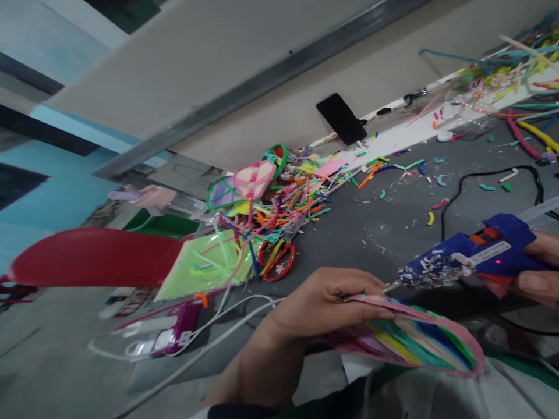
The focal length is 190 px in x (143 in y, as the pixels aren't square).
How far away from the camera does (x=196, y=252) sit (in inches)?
28.07

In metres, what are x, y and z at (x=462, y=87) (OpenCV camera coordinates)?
(0.457, -0.445, 0.345)

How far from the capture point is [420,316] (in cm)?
12.4

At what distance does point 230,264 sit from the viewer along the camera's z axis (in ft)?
1.824

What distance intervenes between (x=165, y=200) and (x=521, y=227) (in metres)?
0.754

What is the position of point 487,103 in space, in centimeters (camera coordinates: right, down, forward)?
(46.2, -34.2, 27.9)

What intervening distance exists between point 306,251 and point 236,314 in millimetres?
205

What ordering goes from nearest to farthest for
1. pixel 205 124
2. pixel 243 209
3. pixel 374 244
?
pixel 374 244, pixel 205 124, pixel 243 209

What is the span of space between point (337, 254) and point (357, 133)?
454mm

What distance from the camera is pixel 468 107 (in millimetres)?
305

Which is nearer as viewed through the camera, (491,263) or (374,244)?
(491,263)

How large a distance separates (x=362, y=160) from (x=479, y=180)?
296 mm

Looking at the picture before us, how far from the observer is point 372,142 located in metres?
0.483

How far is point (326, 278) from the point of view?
17.3 centimetres

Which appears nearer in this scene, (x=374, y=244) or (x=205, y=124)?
(x=374, y=244)

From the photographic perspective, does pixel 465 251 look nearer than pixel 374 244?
Yes

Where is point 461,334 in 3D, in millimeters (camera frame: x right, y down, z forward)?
(149, 149, 114)

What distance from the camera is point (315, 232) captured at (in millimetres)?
434

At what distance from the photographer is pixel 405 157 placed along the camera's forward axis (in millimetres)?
372

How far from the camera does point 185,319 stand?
20.04 inches

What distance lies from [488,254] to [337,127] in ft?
1.860

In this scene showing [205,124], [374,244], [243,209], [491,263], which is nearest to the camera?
[491,263]
